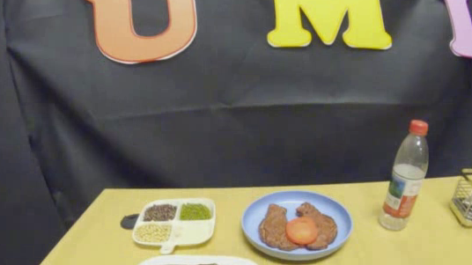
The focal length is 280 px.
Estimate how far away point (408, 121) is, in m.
0.65
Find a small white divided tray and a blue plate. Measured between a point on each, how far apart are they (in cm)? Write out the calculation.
Small white divided tray: at (191, 231), depth: about 54.0 cm
Blue plate: at (289, 198), depth: about 58.8 cm
Offset in the image plane: about 21.9 cm
Depth offset = 58.8 - 54.0 = 4.8 cm
Straight-line distance = sqrt(offset in the image plane^2 + depth offset^2) = sqrt(21.9^2 + 4.8^2) = 22.4 cm
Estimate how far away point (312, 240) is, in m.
0.45
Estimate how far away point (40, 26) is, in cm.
63.2
